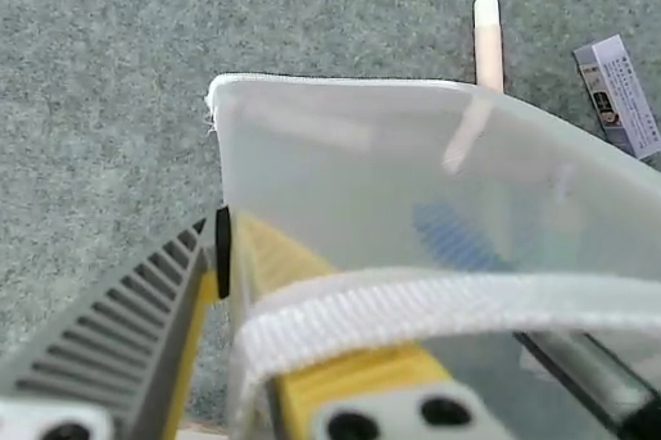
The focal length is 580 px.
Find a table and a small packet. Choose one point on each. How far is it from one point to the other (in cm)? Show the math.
Table: at (50, 27), depth ≈ 27.0 cm
Small packet: at (619, 99), depth ≈ 28.5 cm
Offset in the image plane ≈ 27.5 cm
Depth offset = 28.5 − 27.0 = 1.5 cm
Distance = √(offset in the image plane² + depth offset²) = √(27.5² + 1.5²) = 27.5 cm
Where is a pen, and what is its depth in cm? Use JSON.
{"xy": [488, 41], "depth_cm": 28.2}
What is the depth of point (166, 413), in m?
0.075
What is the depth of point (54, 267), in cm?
26.6
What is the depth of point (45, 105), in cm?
26.8
